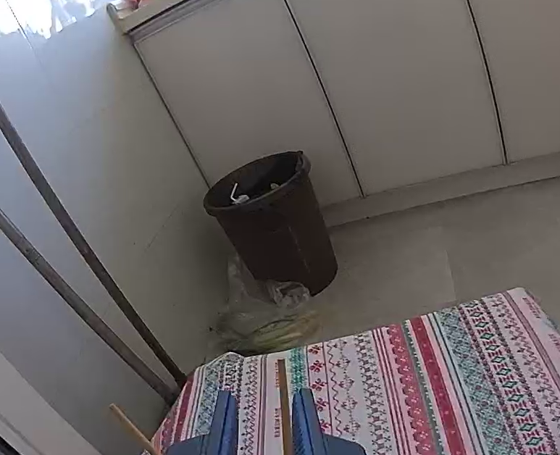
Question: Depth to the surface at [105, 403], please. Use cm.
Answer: 67.1 centimeters.

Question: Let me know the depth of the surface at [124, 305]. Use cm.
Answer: 69.7 centimeters.

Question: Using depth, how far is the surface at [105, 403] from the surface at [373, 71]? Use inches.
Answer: 35.8 inches.

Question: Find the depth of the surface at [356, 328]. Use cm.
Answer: 92.2 centimeters.

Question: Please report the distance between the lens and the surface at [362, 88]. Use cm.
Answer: 103.8 centimeters.

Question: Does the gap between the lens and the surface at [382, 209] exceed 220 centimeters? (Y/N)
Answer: N.

